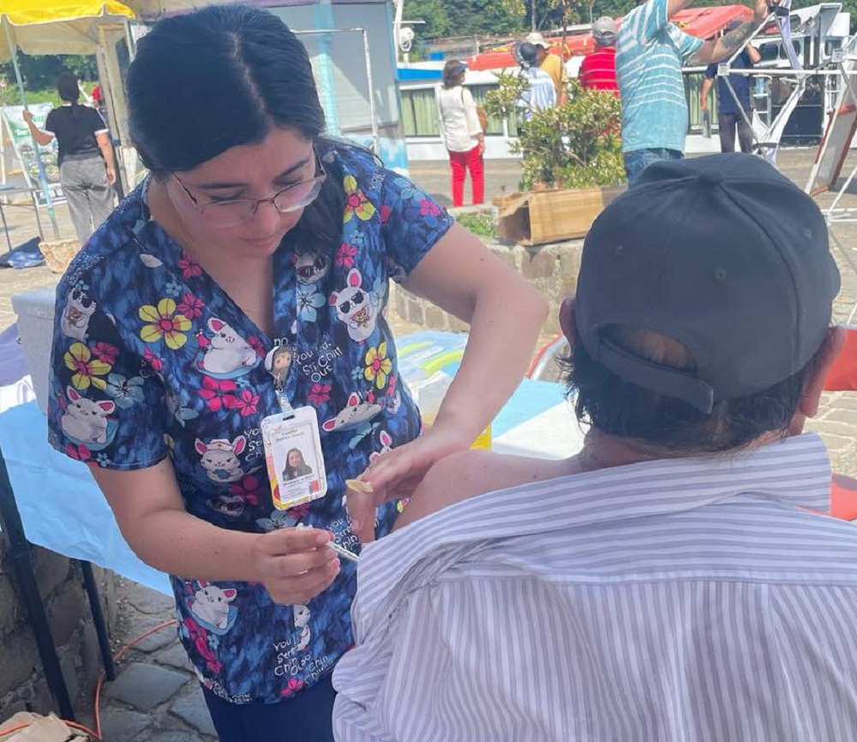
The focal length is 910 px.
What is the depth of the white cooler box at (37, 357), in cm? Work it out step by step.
Edges: (50, 286), (42, 412)
Real size: about 38.9 cm
Size in the image = sqrt((50 - 42)^2 + (412 - 286)^2) = 126 px
Depth = focal length * real size / size in the image = 910 * 38.9 / 126 = 280.9 cm
